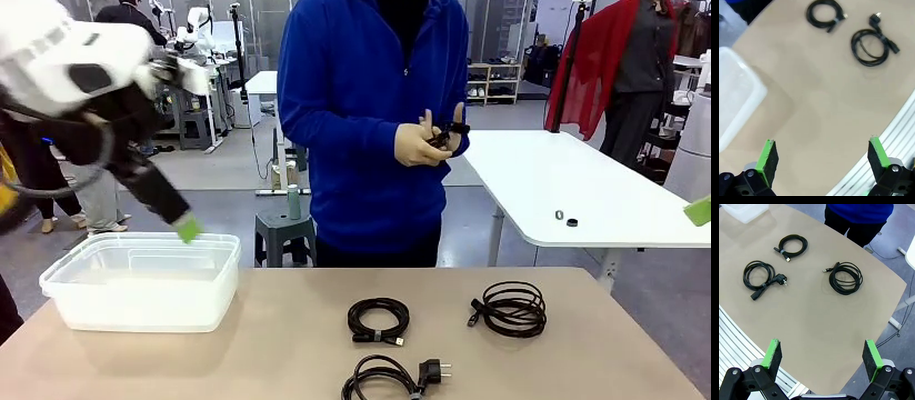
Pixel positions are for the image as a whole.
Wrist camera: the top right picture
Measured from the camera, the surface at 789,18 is 0.528 metres away.
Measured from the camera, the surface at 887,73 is 0.476 metres away.
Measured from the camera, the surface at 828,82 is 0.495 metres away.
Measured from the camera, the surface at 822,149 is 0.481 metres away.
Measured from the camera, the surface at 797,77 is 0.507 metres away.
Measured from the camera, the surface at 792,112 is 0.500 metres away.
